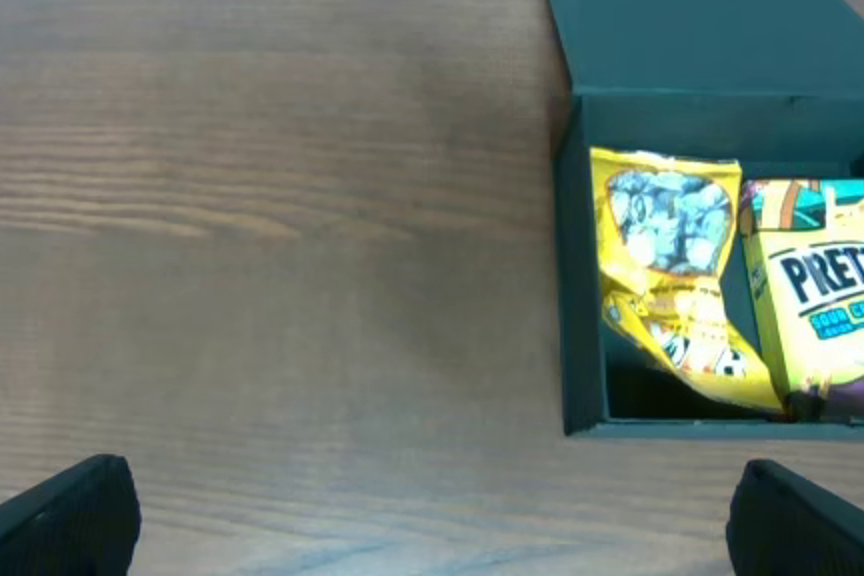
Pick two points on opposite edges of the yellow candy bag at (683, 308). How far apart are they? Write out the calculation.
Physical span ~ 14.5 cm
Endpoints: (657, 154), (698, 392)
Span in the image = sqrt((698 - 657)**2 + (392 - 154)**2) = 242 px
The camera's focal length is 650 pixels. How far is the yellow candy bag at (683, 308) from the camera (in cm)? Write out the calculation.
Distance = focal length * physical span / span in the image = 650 * 14.5 / 242 = 38.9 cm
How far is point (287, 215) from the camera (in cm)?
42.5
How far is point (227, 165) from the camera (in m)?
0.438
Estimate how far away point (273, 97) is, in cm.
45.4
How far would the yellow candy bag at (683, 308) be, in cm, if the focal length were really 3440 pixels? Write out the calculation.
Distance = focal length * physical span / span in the image = 3440 * 14.5 / 242 = 206.1 cm
